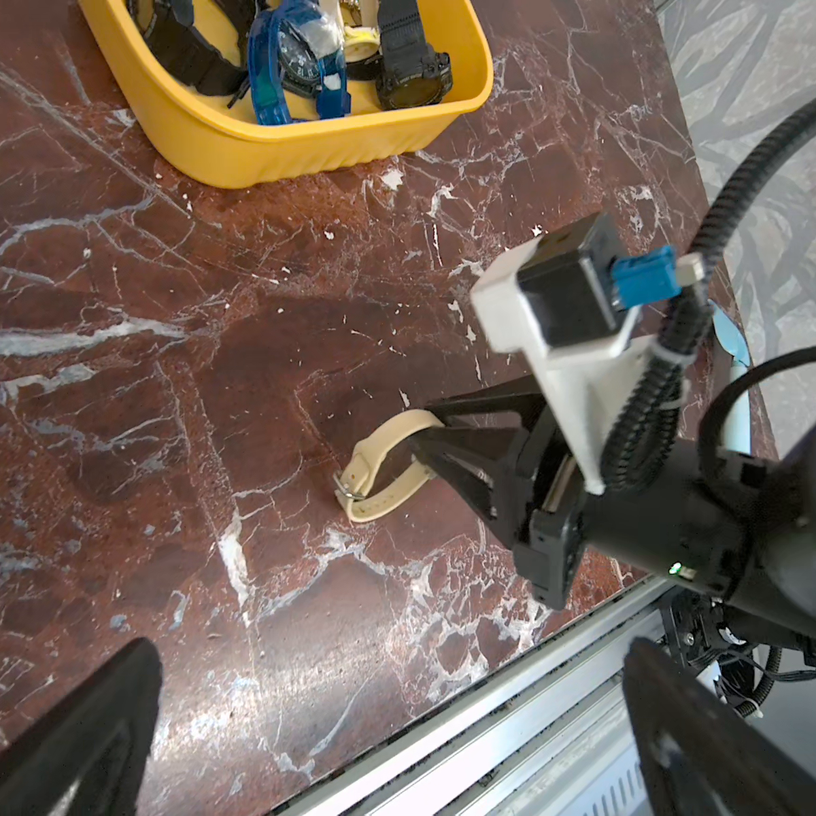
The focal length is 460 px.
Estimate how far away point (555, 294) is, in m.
0.151
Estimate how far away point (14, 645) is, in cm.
18.6
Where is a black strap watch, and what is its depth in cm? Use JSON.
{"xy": [414, 83], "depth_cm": 30.9}
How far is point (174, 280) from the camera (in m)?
0.246
